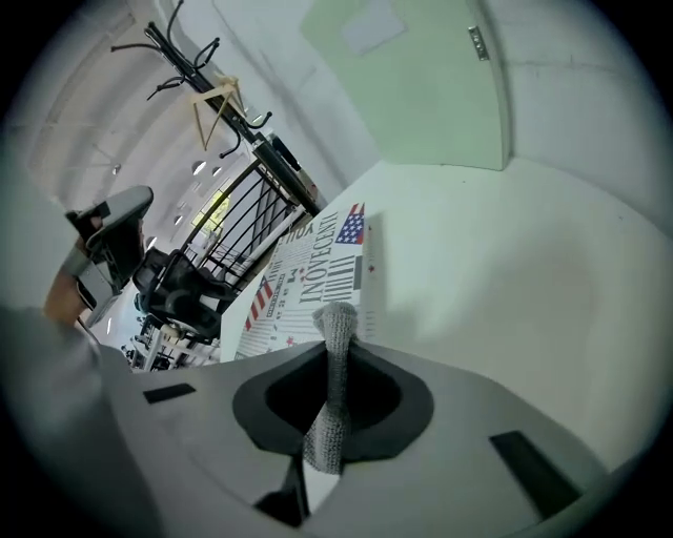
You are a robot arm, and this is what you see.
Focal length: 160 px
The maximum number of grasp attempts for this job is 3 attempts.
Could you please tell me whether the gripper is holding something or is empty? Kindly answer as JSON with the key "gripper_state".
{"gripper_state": "holding something"}
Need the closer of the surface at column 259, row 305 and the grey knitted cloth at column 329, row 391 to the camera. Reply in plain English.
Depth-wise, of the surface at column 259, row 305 and the grey knitted cloth at column 329, row 391, the nearer is the grey knitted cloth at column 329, row 391.
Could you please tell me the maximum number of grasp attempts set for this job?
The maximum is 3 grasp attempts.
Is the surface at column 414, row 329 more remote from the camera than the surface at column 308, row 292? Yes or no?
No
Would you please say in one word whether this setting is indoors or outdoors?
Indoors
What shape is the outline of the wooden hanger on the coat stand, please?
Roughly triangular
